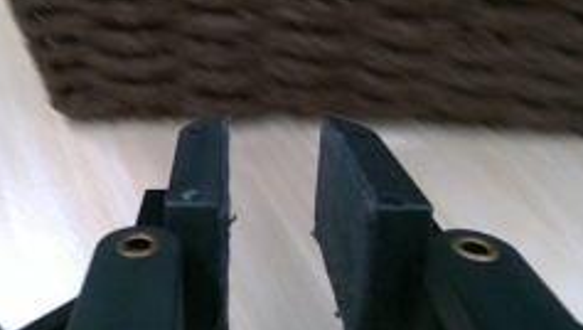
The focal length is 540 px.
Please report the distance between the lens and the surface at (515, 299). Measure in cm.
Approximately 6.5 centimetres.
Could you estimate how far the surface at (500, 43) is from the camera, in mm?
Approximately 169 millimetres.
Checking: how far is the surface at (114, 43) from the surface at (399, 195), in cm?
Approximately 11.5 centimetres.
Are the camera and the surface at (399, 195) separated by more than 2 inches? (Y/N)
Y.
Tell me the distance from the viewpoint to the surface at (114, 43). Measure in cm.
Approximately 15.9 centimetres.
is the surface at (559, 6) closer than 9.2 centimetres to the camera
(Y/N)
N.
